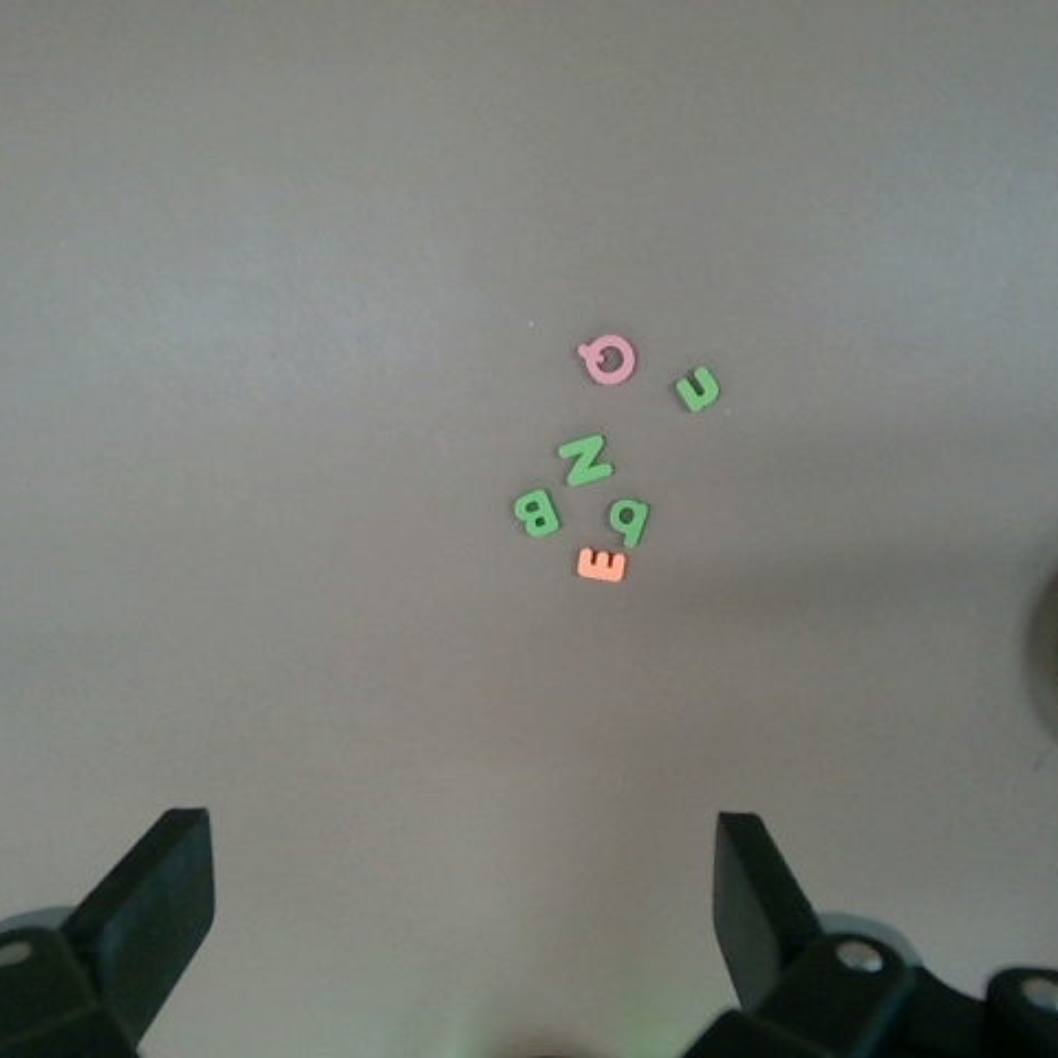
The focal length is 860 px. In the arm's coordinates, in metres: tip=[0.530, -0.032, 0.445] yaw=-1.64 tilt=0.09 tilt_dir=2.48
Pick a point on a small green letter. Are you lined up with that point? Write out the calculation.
Small green letter: pixel (536, 512)
Going straight down, the gripper lands at: (533, 523)
Offset right in the image ≈ 0.002 m
Offset up in the image ≈ 0.008 m
Image right, in the arm's axes = (cos(yaw), sin(yaw)) = (cos(-1.64), sin(-1.64)) = (-0.069, -0.998)
Image up, in the arm's axes = (-sin(yaw), cos(yaw)) = (0.998, -0.069)
Move = offset right × image right + offset up × image up = 0.002 × (-0.069, -0.998) + 0.008 × (0.998, -0.069) = (0.008, -0.003) m
Goal = tip + move = (0.530, -0.032) + (0.008, -0.003) = (0.538, -0.035) m
Distance to move = √(0.008² + (-0.003)²) = 0.009 m
Lined up (within 0.02 m)? 0.009 < 0.02, so yes
